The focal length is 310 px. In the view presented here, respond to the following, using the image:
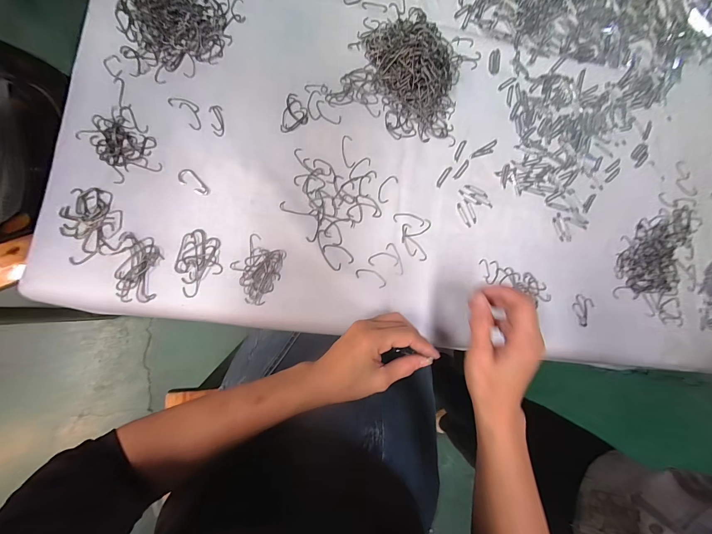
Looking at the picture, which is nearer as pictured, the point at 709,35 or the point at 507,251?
the point at 507,251

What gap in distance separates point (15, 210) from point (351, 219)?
1.489 feet

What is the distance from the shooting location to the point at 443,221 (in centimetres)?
39.3

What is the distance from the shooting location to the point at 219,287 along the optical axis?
1.121 feet

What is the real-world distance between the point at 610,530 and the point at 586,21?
69.2cm

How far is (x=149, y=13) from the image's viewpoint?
0.354 meters

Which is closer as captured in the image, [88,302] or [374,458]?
[88,302]

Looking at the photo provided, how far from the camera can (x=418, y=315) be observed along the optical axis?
0.371 m

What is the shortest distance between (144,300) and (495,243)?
421 mm

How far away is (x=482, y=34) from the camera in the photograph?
42.5 cm

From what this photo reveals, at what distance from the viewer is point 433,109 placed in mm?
398

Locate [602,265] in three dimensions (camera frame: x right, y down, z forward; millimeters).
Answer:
(337, -3, 419)

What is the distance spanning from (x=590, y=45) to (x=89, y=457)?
0.754 m

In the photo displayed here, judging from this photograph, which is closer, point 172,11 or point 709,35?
point 172,11

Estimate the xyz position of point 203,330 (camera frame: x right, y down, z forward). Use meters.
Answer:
(-0.565, 0.237, 1.135)

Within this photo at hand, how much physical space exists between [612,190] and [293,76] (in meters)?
0.459

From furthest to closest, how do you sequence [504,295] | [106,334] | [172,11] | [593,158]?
1. [106,334]
2. [593,158]
3. [172,11]
4. [504,295]

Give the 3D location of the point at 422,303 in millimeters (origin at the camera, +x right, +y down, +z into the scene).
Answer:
(81, 45, 374)

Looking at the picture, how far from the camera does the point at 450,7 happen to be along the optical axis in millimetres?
420

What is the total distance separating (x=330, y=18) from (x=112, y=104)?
0.282 metres

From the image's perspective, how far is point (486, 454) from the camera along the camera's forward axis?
0.918ft

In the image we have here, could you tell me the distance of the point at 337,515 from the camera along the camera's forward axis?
381 mm

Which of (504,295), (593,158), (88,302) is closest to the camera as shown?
(504,295)
